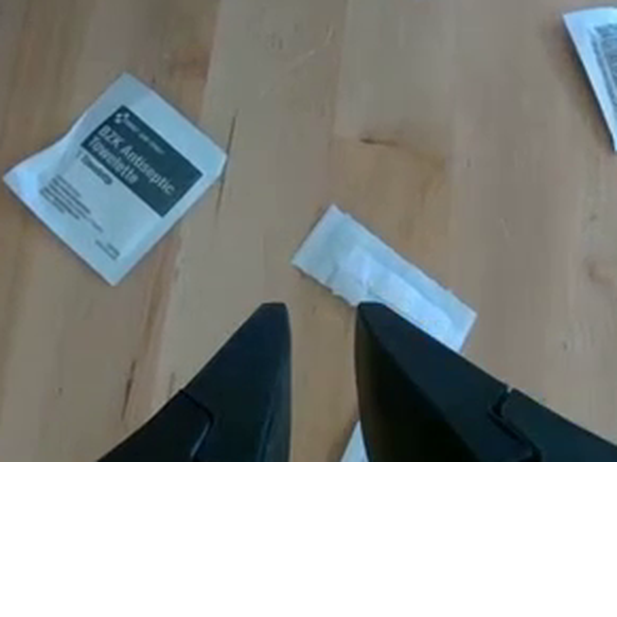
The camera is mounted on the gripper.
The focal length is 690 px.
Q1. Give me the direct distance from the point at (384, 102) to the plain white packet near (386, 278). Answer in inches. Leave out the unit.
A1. 2.5

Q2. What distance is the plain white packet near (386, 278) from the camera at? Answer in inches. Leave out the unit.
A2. 9.1

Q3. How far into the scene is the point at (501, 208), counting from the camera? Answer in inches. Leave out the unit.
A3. 9.6

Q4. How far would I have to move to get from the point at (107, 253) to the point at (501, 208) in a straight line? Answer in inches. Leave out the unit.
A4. 5.3

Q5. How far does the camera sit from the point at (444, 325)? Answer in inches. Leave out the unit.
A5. 9.0

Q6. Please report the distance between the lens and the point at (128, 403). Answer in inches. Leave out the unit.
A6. 8.1

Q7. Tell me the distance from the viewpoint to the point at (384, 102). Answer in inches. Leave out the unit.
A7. 9.7

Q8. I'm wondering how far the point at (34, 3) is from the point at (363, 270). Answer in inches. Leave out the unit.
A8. 5.7

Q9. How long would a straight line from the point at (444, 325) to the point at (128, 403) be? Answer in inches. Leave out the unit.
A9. 4.1

